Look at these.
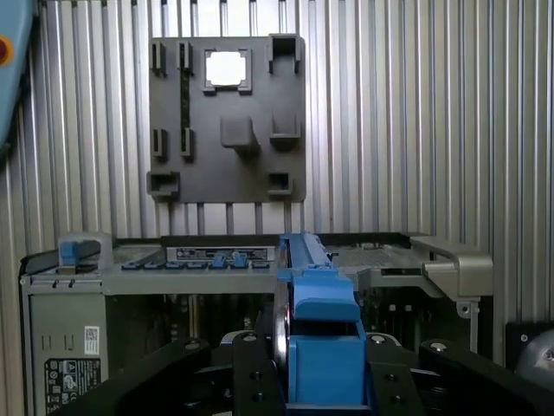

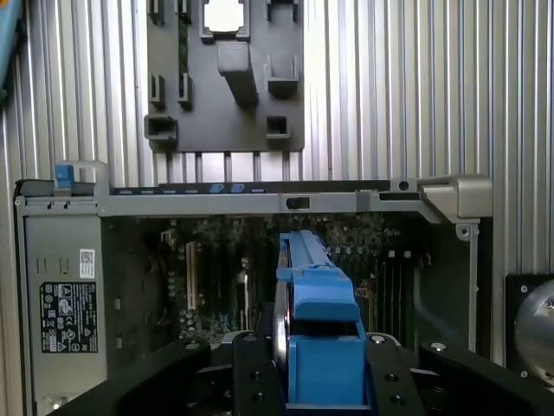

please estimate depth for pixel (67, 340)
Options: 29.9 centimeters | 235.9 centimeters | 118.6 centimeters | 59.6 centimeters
29.9 centimeters
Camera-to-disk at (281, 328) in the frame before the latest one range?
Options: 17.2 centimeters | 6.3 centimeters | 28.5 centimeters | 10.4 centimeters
10.4 centimeters
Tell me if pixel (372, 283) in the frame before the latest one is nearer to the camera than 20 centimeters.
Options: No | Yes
No
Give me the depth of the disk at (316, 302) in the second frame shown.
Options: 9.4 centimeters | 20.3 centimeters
9.4 centimeters
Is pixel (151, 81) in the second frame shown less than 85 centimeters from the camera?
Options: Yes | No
Yes
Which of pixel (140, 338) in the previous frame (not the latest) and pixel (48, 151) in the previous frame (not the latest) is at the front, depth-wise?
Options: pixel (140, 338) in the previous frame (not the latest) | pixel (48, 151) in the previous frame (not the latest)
pixel (140, 338) in the previous frame (not the latest)
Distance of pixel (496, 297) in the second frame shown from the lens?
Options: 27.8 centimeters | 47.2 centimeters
47.2 centimeters
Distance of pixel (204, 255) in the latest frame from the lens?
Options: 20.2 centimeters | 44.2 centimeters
44.2 centimeters
